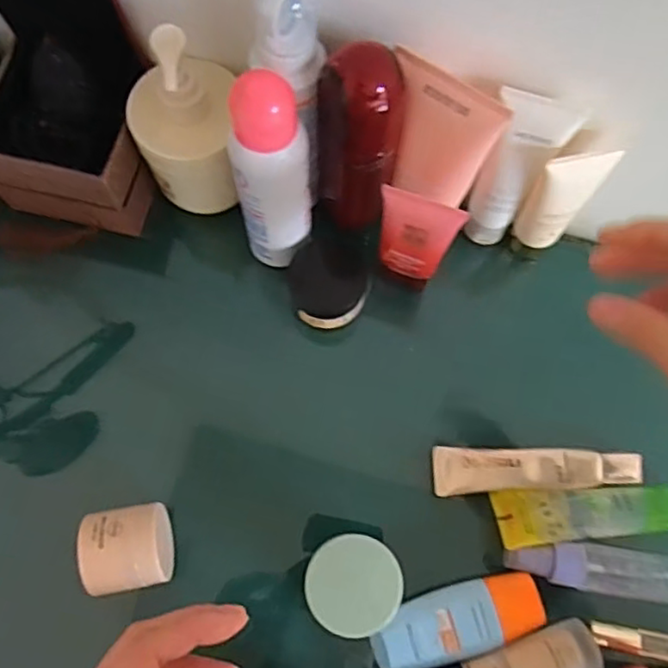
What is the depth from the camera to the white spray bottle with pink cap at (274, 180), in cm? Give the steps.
Opposite edges: (261, 68), (278, 268)
True size across the view: about 12.6 cm
Size in the image = sqrt((278 - 261)^2 + (268 - 68)^2) = 201 px
Focal length: about 640 px
Depth = focal length * true size / size in the image = 640 * 12.6 / 201 = 40.1 cm
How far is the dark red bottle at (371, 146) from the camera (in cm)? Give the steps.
Opposite edges: (365, 40), (369, 228)
True size across the view: about 12.2 cm
Size in the image = sqrt((369 - 365)^2 + (228 - 40)^2) = 188 px
Depth = focal length * true size / size in the image = 640 * 12.2 / 188 = 41.5 cm
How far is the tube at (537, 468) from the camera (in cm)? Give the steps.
Opposite edges: (432, 471), (642, 471)
True size across the view: about 14.5 cm
Size in the image = 642 - 432 = 210 px
Depth = focal length * true size / size in the image = 640 * 14.5 / 210 = 44.2 cm
